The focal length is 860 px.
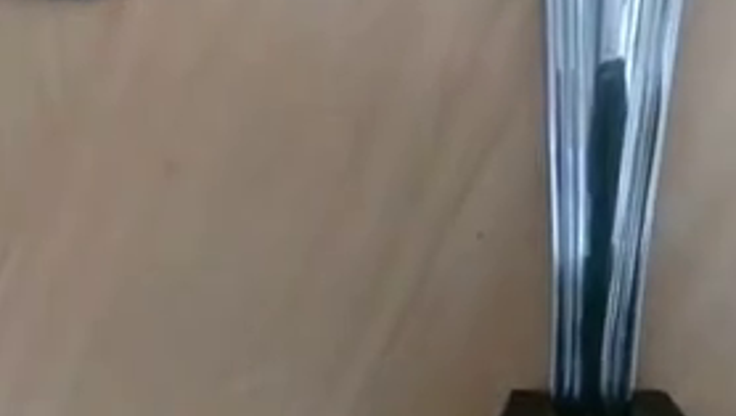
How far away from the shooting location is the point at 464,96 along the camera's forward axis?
10.1 cm

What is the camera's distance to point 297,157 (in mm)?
104

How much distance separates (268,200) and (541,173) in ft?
0.106

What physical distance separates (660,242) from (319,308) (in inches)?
1.66

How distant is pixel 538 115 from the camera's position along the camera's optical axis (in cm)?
10.1

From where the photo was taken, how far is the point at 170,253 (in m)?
0.106

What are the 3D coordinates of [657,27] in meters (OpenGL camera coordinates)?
(0.033, 0.021, -0.097)

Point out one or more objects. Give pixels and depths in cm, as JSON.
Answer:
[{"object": "slim silver handle", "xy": [602, 102], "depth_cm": 9.8}]

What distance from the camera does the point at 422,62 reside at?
102 millimetres

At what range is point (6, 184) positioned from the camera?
0.351ft

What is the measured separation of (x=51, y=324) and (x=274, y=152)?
3.4cm

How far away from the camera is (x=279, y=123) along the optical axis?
0.104 m

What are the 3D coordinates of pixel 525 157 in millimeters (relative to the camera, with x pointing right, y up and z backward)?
(19, 6, -101)

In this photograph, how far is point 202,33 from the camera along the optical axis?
0.104 meters
